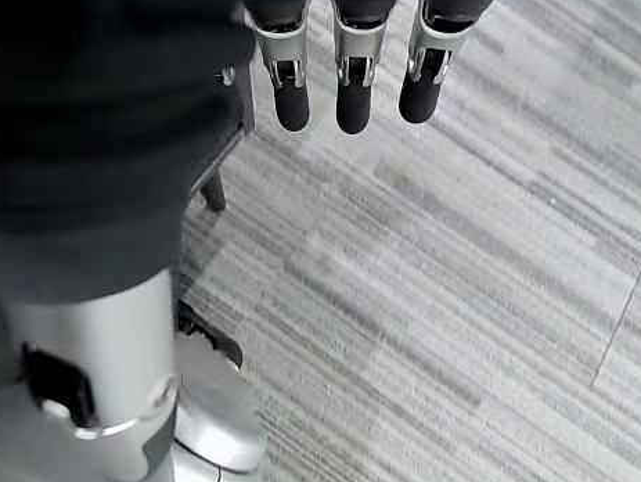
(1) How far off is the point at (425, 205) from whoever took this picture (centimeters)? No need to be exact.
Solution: 66
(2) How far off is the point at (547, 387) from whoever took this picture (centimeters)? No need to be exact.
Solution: 61
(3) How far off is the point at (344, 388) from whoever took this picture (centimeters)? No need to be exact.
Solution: 58
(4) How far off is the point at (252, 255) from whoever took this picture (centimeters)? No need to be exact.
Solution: 61
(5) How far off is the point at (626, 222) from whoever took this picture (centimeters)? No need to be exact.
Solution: 69
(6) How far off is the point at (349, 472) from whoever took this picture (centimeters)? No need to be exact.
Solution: 56
